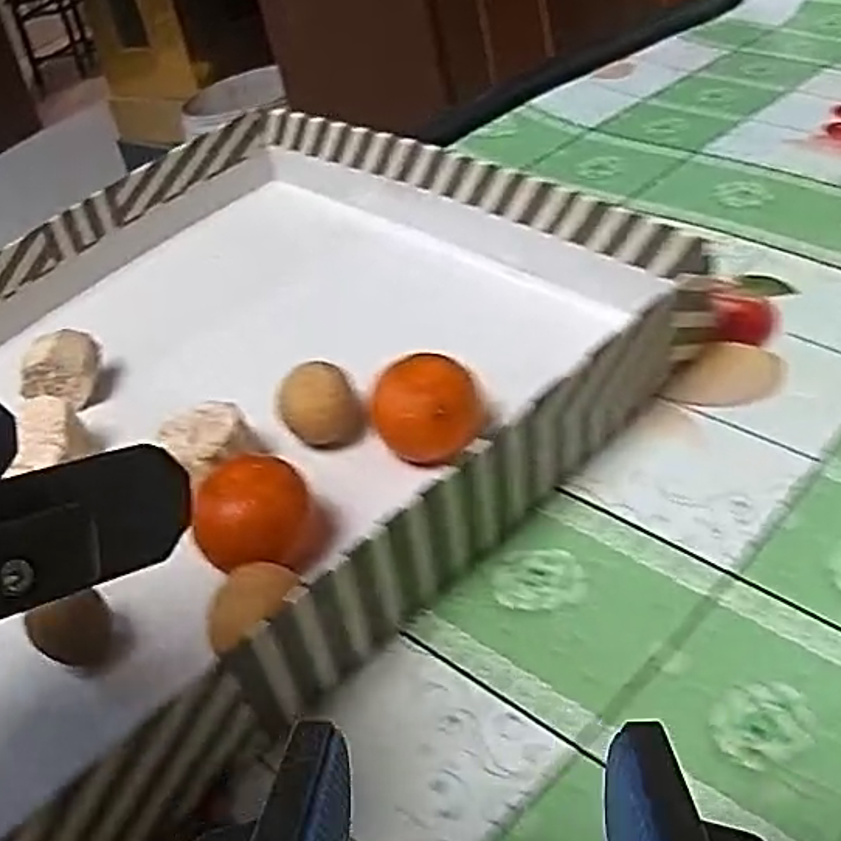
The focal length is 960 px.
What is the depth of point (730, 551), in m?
0.23
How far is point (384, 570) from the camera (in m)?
0.21
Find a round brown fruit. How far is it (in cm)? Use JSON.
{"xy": [318, 407], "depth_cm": 26.9}
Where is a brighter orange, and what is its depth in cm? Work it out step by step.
Position in the image: (422, 407)
Edge pixels: (387, 446), (465, 368)
Apparent span = sqrt((465 - 387)^2 + (446 - 368)^2) = 110 px
True span ≈ 3.0 cm
Distance = focal length * true span / apparent span = 960 * 3.0 / 110 = 26.2 cm
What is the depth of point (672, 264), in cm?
28.0
